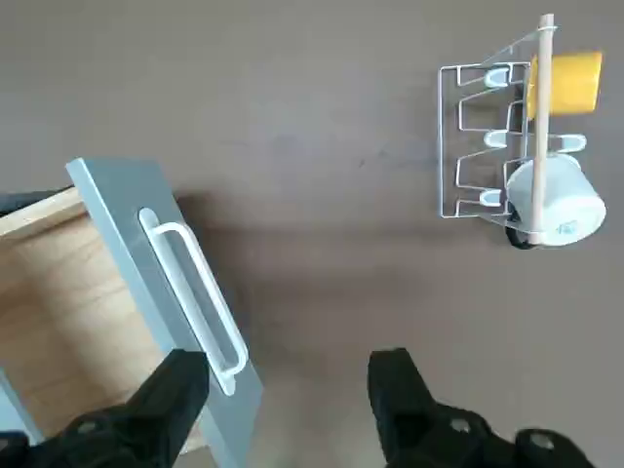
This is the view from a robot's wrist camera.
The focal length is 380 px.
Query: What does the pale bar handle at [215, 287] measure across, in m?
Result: Around 0.041 metres, I'd say.
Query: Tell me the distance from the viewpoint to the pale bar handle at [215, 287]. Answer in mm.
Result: About 373 millimetres.
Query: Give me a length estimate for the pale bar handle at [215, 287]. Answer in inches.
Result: Probably 6.6 inches.
